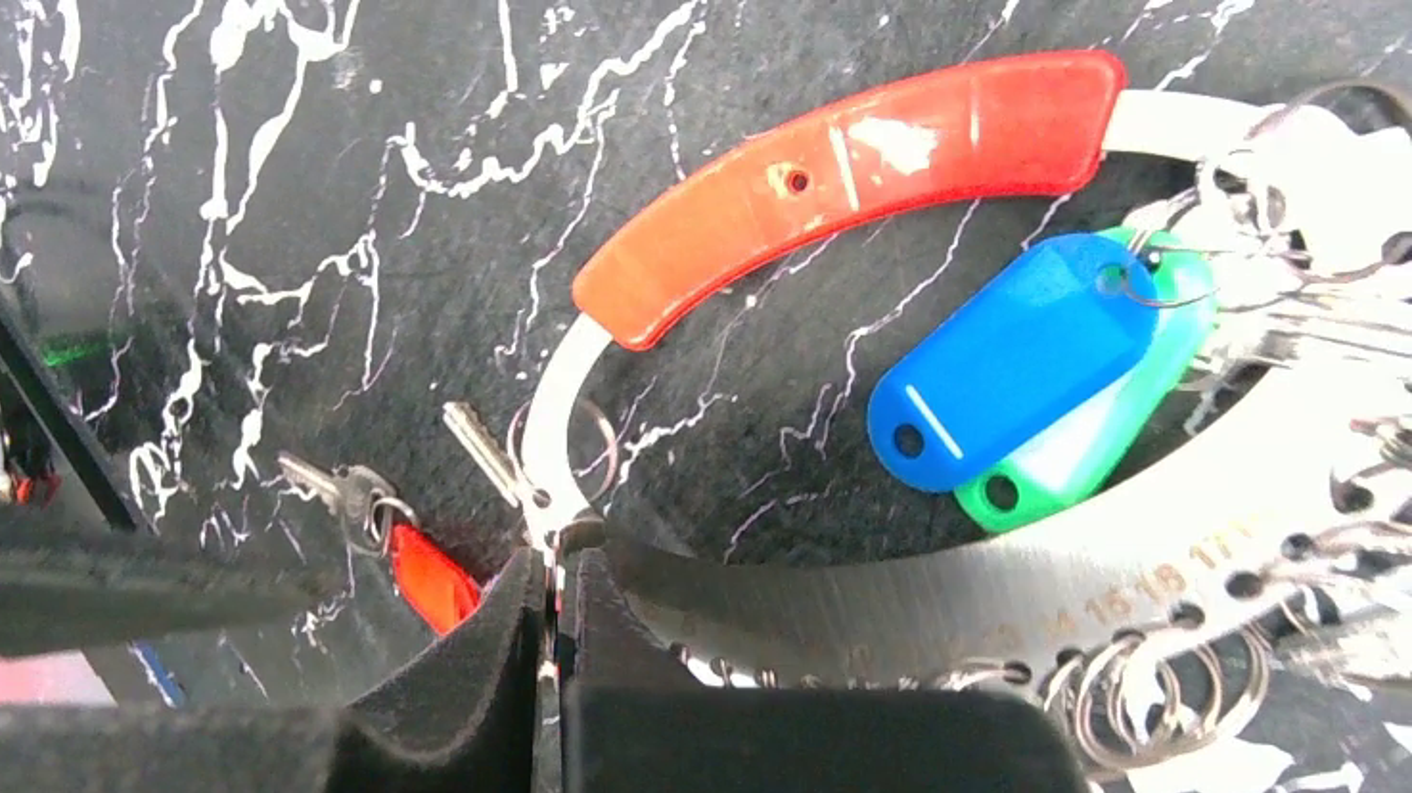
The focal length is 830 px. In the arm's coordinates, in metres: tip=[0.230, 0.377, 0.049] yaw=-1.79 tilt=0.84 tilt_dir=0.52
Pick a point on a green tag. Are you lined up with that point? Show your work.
Green tag: at (1054, 470)
Spot straight below the gripper: (661, 514)
Error right in the picture ≈ 0.073 m
Error up in the picture ≈ 0.025 m
Picture right, in the arm's axes = (cos(yaw), sin(yaw)) = (cos(-1.79), sin(-1.79)) = (-0.217, -0.976)
Picture up, in the arm's axes = (-sin(yaw), cos(yaw)) = (0.976, -0.217)
Move = error right × picture right + error up × picture up = 0.073 × (-0.217, -0.976) + 0.025 × (0.976, -0.217) = (0.009, -0.077) m
Goal = tip + move = (0.230, 0.377) + (0.009, -0.077) = (0.239, 0.300) m
Length of the move = √(0.009² + (-0.077)²) = 0.078 m
Lined up (within 0.02 m)? 0.078 ≥ 0.02, so no
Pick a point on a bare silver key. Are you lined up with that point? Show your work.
Bare silver key: at (460, 420)
Spot straight below the gripper: (661, 514)
Error right in the picture ≈ -0.053 m
Error up in the picture ≈ 0.014 m
Picture right, in the arm's axes = (cos(yaw), sin(yaw)) = (cos(-1.79), sin(-1.79)) = (-0.217, -0.976)
Picture up, in the arm's axes = (-sin(yaw), cos(yaw)) = (0.976, -0.217)
Move = error right × picture right + error up × picture up = -0.053 × (-0.217, -0.976) + 0.014 × (0.976, -0.217) = (0.025, 0.049) m
Goal = tip + move = (0.230, 0.377) + (0.025, 0.049) = (0.255, 0.426) m
Length of the move = √(0.025² + 0.049²) = 0.055 m
Lined up (within 0.02 m)? 0.055 ≥ 0.02, so no
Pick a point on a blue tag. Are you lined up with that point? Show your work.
Blue tag: at (1048, 334)
Spot straight below the gripper: (661, 514)
Error right in the picture ≈ 0.070 m
Error up in the picture ≈ 0.044 m
Picture right, in the arm's axes = (cos(yaw), sin(yaw)) = (cos(-1.79), sin(-1.79)) = (-0.217, -0.976)
Picture up, in the arm's axes = (-sin(yaw), cos(yaw)) = (0.976, -0.217)
Move = error right × picture right + error up × picture up = 0.070 × (-0.217, -0.976) + 0.044 × (0.976, -0.217) = (0.028, -0.078) m
Goal = tip + move = (0.230, 0.377) + (0.028, -0.078) = (0.258, 0.299) m
Length of the move = √(0.028² + (-0.078)²) = 0.083 m
Lined up (within 0.02 m)? 0.083 ≥ 0.02, so no
